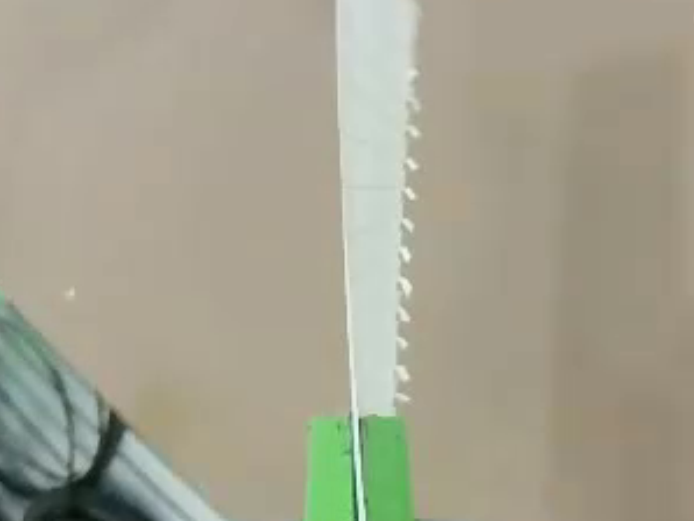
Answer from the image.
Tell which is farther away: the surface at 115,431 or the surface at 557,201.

the surface at 115,431

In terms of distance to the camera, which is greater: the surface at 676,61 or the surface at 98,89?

the surface at 98,89

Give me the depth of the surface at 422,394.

44 cm

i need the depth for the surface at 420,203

43 cm

